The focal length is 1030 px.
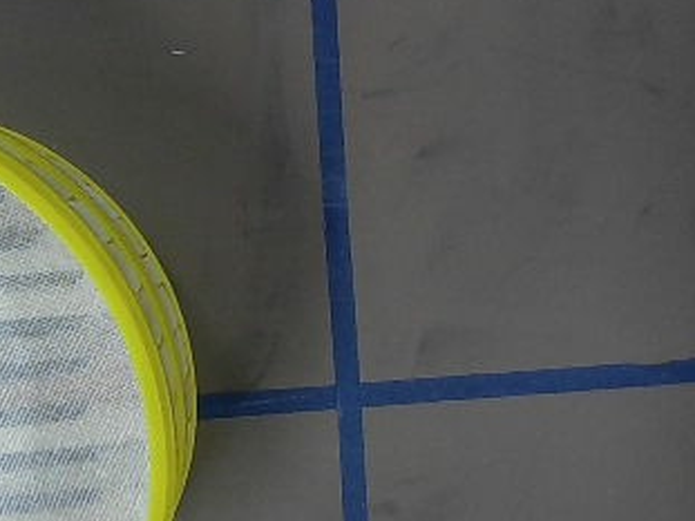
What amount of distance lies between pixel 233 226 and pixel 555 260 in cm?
13.1

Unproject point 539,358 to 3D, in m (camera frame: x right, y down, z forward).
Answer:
(0.078, 0.040, 0.426)

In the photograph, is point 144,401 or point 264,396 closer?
point 144,401

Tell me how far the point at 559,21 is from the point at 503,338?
0.129 metres

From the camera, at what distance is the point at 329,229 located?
0.413m

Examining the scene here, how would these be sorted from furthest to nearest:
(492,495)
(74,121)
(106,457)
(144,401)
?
(492,495) → (74,121) → (106,457) → (144,401)

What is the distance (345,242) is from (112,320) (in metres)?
0.124

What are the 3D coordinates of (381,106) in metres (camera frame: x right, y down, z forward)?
(0.013, -0.061, 0.412)

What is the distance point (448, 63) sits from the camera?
413mm

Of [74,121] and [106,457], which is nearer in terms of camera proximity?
[106,457]

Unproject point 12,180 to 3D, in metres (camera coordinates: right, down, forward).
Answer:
(-0.091, -0.022, 0.277)

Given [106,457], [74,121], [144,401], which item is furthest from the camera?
[74,121]

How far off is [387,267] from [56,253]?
147mm

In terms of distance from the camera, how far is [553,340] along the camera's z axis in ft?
1.397

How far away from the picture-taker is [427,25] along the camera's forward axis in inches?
16.20

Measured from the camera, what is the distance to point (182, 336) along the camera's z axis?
38.6 cm

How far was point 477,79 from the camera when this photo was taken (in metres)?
0.415

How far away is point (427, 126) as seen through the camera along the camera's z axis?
1.359 feet

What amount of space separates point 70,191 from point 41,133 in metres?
0.094

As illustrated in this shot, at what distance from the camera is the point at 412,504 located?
0.424 m

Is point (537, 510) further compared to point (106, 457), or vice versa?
point (537, 510)

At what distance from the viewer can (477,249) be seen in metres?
0.420

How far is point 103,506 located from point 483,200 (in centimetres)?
19.2
